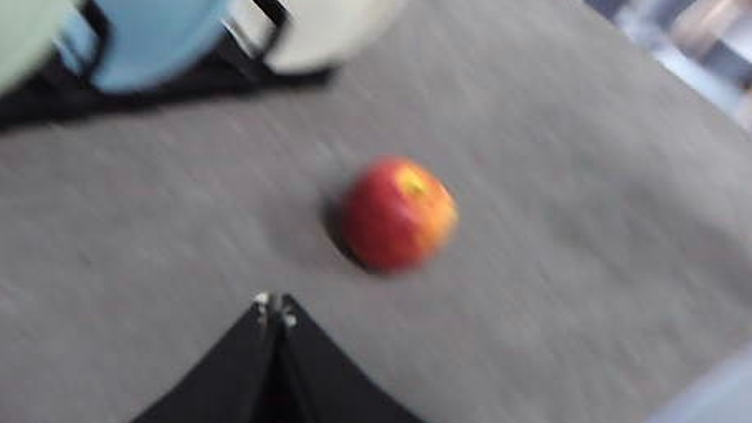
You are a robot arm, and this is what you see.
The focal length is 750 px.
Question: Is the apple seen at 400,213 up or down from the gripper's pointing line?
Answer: down

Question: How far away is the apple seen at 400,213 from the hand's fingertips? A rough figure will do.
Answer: approx. 362 mm

